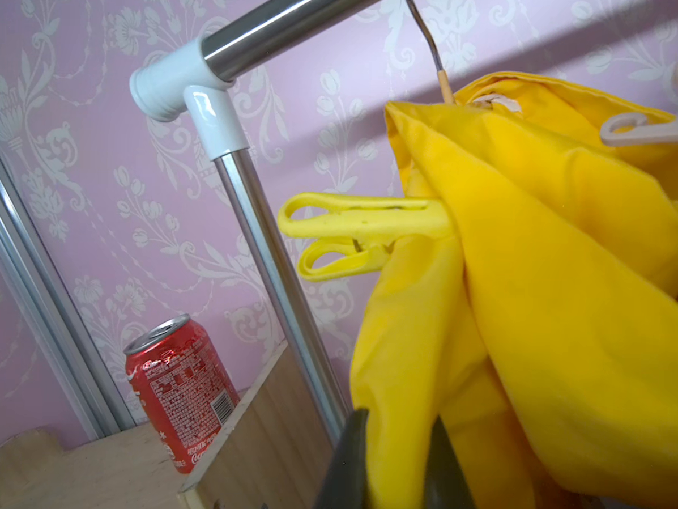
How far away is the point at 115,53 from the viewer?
449 mm

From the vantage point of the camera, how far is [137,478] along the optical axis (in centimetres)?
41.0

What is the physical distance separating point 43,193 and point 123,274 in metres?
0.145

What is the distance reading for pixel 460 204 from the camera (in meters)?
0.104

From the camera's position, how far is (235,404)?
37.3 cm

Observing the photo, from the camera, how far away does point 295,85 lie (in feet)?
1.274

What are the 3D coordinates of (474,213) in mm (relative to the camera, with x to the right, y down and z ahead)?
(38, -11, 102)

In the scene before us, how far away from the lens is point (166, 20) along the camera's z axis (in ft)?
1.362

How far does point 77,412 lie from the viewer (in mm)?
609

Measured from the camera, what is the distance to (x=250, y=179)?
0.216m

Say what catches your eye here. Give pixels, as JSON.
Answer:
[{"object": "yellow jacket", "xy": [608, 322]}, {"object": "hanger", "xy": [445, 86]}]

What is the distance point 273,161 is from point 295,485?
0.939 ft

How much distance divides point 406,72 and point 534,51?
11.6 centimetres

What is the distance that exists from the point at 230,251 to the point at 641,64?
18.04 inches

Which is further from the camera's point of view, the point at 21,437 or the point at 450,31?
the point at 21,437

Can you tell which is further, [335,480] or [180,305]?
[180,305]

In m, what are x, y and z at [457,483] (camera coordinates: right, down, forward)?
(0.022, 0.039, 0.072)

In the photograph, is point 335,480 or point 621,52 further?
point 621,52
